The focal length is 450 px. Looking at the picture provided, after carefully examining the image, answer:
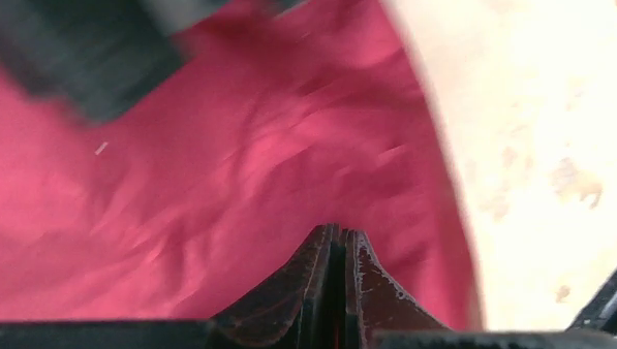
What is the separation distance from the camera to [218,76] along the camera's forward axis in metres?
0.182

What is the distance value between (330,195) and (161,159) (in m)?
0.073

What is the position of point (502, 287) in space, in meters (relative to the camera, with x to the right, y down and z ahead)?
(0.113, 0.066, 0.248)

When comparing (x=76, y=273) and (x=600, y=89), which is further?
(x=600, y=89)

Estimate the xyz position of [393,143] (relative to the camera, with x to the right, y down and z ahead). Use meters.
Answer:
(0.040, -0.015, 0.204)

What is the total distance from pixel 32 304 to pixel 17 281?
0.011 m

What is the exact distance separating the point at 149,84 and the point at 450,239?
0.598ft

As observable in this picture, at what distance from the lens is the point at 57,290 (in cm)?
19.1

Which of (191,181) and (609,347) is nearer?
(609,347)

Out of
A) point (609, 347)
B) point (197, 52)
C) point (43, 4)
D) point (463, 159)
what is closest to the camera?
point (609, 347)

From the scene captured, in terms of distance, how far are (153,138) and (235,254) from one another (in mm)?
60

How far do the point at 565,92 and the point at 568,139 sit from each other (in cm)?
2.8

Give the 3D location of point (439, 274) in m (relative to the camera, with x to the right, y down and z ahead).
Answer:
(0.066, 0.050, 0.220)

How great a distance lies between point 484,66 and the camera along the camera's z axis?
213mm

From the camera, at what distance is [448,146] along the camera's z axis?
218 millimetres

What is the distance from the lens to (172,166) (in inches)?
7.41

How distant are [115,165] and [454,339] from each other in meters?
0.174

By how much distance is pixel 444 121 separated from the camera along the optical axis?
0.215 metres

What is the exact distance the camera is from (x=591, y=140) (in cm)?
24.1

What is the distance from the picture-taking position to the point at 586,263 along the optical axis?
26.2 cm

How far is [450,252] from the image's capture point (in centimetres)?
22.2

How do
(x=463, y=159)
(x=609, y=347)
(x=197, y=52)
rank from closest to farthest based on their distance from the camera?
(x=609, y=347), (x=197, y=52), (x=463, y=159)
